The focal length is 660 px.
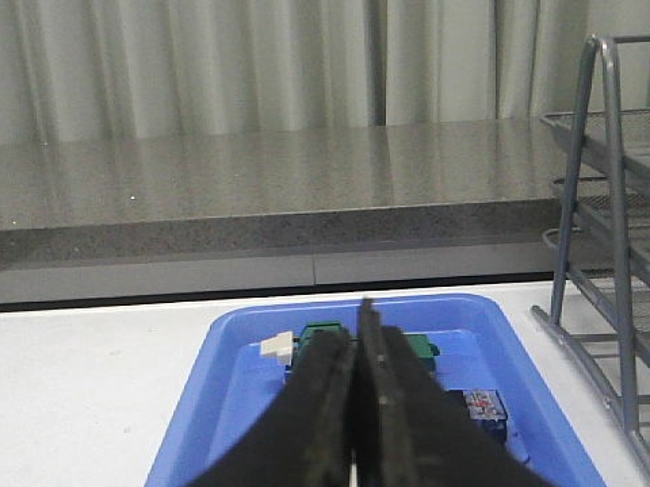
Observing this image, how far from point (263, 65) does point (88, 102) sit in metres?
0.353

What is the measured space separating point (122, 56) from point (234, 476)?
4.360 feet

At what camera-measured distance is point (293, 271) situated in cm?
75.2

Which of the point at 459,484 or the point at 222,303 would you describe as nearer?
the point at 459,484

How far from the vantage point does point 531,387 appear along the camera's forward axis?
47.1 cm

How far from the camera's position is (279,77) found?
1285 millimetres

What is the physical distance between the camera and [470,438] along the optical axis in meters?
0.079

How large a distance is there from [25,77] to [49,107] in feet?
0.247

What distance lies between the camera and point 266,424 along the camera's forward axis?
0.279ft

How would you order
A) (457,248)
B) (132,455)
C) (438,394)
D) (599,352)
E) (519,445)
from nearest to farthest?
(438,394) → (519,445) → (132,455) → (599,352) → (457,248)

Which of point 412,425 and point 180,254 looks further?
point 180,254

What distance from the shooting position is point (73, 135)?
52.53 inches

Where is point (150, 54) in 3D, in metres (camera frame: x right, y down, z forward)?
(-0.335, -0.364, 1.289)

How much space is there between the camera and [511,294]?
700 millimetres

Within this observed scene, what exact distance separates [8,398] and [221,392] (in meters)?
0.188

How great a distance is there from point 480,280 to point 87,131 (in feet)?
3.015

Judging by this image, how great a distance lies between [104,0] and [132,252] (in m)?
0.738

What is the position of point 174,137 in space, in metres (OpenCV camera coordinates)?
(-0.299, -0.212, 1.329)

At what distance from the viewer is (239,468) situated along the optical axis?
7.4cm

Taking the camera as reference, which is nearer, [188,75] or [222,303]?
[222,303]

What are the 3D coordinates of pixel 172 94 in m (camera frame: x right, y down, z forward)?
(-0.303, -0.298, 1.330)

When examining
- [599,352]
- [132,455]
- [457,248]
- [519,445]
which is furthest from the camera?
[457,248]

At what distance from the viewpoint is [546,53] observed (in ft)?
4.057
